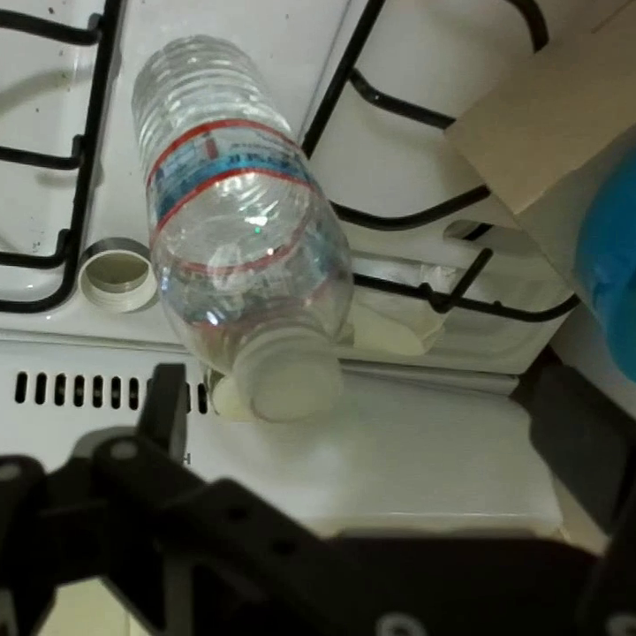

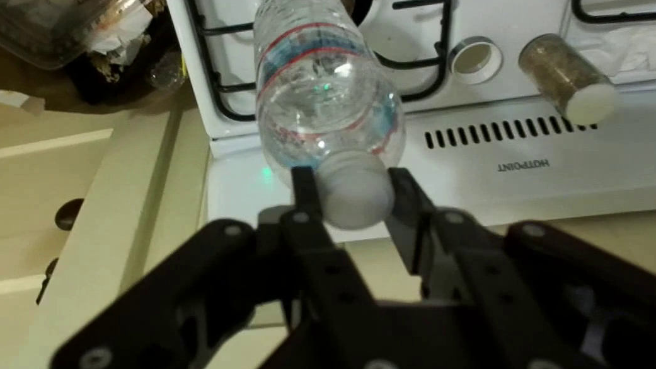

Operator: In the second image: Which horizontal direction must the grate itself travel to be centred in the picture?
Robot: left
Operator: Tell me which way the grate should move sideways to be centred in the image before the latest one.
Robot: right
